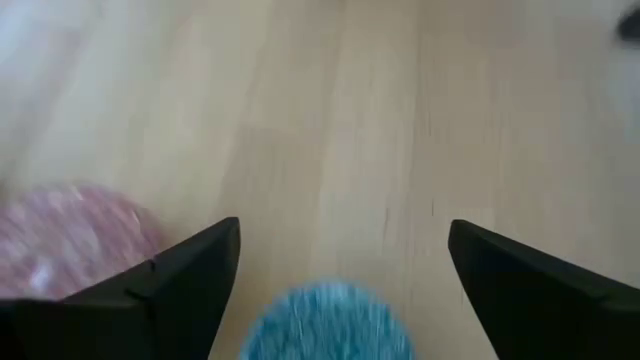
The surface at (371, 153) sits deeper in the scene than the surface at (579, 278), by 10.4 centimeters.
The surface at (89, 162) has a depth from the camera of 15.4 centimeters.
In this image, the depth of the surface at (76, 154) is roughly 15.5 centimeters.
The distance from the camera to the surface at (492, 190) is 17.4 centimeters.
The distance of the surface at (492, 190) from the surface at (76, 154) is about 21.1 centimeters.
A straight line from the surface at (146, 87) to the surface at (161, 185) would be 5.7 centimeters long.
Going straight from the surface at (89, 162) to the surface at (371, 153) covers 13.9 centimeters.
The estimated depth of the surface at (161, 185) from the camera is 15.5 centimeters.
